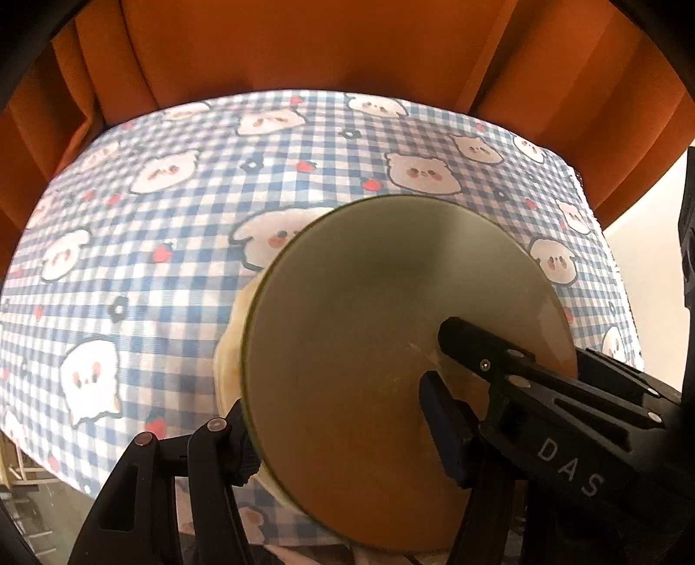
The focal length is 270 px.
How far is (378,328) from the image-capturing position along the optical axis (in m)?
0.110

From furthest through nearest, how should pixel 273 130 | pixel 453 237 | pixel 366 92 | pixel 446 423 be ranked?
1. pixel 366 92
2. pixel 273 130
3. pixel 453 237
4. pixel 446 423

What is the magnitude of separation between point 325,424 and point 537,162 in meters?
0.607

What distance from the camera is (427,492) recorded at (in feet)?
0.291

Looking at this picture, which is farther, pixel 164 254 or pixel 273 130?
pixel 273 130

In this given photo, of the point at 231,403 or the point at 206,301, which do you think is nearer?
the point at 231,403

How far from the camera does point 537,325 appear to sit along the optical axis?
9.4 cm

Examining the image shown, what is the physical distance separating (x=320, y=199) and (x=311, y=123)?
0.544 feet

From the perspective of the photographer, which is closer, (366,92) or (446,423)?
(446,423)

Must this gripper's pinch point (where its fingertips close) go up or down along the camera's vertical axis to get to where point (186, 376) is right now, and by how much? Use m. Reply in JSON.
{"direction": "down", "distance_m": 0.022}

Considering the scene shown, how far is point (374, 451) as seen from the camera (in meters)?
0.096

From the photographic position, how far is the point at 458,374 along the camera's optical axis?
4.49 inches

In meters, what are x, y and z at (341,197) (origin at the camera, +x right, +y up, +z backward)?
(-0.009, 0.109, -0.263)

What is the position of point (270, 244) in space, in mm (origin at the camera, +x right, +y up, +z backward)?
(-71, 53, -229)

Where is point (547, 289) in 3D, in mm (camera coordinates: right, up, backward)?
(82, 6, -90)

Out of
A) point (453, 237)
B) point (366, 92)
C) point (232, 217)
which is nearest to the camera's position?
point (453, 237)

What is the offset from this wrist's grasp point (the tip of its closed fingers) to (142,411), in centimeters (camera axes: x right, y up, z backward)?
(-16.9, -5.3, -2.5)

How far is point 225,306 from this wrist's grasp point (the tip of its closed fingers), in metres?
0.128

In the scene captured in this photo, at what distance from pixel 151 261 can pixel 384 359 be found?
0.769 ft

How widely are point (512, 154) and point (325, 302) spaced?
1.701ft

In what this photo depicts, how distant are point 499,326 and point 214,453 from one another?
0.119m

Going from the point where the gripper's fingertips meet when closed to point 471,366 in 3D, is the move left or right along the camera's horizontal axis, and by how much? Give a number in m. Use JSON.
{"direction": "right", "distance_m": 0.049}

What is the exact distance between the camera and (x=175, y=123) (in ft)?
0.962

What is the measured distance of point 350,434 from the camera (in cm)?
9.5

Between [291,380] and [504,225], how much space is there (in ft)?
1.059

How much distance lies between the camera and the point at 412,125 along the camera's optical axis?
13.93 inches

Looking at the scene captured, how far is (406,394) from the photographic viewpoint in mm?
110
